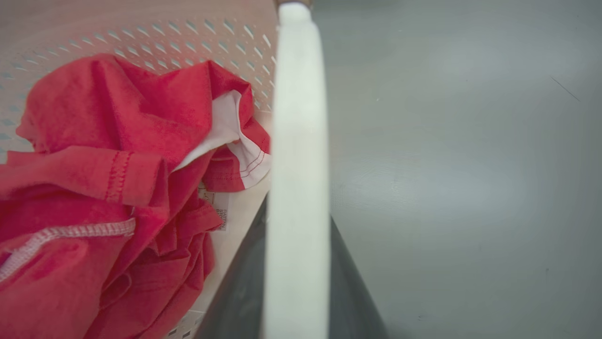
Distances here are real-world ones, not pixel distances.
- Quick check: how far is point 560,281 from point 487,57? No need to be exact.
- As the crow flies, point 560,281 to point 487,57 is 0.21 m.
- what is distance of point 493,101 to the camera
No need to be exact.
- In camera coordinates, point 493,101 has a depth of 0.21 m.
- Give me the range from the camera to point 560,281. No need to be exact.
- The depth at point 560,281 is 0.19 m.
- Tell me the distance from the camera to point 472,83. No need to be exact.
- The z-distance from the camera to point 472,83 is 0.21 m.
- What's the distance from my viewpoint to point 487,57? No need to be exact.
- Along the camera's viewing axis, point 487,57 is 0.22 m out.
